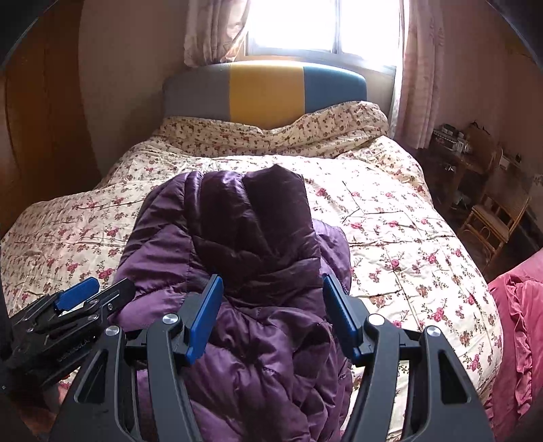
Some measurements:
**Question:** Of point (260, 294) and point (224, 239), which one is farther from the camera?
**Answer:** point (224, 239)

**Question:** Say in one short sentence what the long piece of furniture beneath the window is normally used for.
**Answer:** It is normally used for sleeping or resting on.

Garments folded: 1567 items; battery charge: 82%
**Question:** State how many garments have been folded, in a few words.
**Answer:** 1567 items

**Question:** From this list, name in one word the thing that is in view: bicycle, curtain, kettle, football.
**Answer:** Curtain

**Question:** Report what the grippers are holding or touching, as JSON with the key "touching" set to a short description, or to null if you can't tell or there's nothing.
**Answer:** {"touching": "dark purple puffy garment"}

